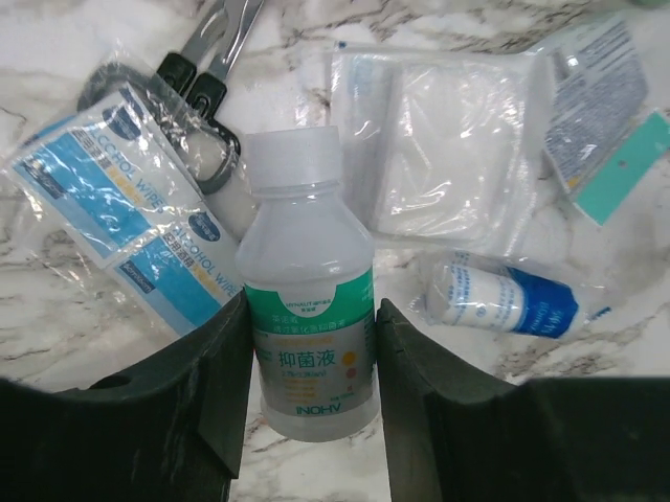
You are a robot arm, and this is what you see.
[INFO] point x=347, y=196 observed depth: 0.20 meters
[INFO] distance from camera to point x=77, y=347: 0.18 meters
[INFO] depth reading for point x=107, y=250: 0.16 meters
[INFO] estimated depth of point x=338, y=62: 0.18 meters
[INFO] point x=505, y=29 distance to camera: 0.21 meters
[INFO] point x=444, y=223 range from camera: 0.20 meters
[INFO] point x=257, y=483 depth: 0.22 meters
